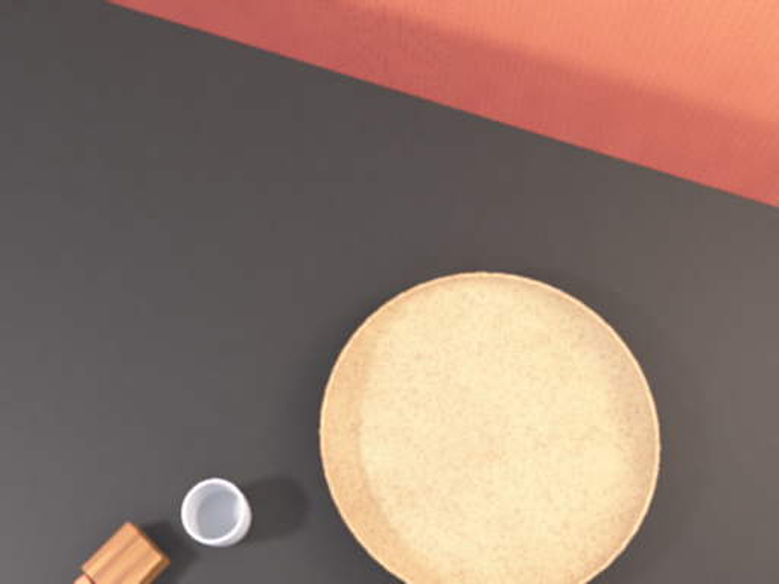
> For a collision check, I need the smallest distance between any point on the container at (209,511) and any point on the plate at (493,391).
59 mm
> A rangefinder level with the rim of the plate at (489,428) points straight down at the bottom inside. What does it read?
23 mm
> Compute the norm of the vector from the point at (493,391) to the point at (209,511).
227 mm
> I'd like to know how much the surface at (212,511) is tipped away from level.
0°
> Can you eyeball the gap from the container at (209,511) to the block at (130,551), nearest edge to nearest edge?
26 mm
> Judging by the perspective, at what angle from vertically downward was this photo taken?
22°
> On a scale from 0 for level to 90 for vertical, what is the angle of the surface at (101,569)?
0°
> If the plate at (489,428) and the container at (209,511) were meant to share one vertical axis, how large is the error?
201 mm
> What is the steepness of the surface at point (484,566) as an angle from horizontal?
2°
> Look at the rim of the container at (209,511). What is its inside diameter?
39 mm
